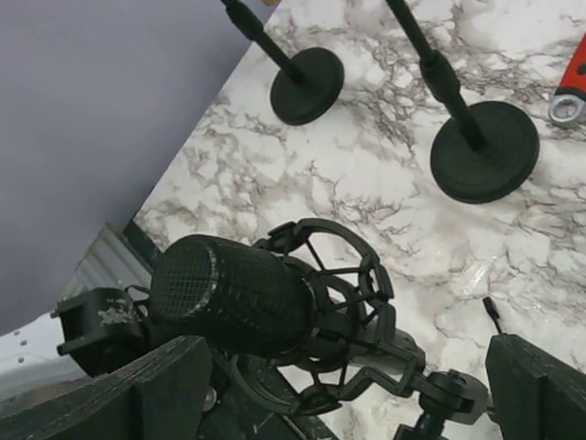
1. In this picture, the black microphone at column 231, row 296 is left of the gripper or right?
Left
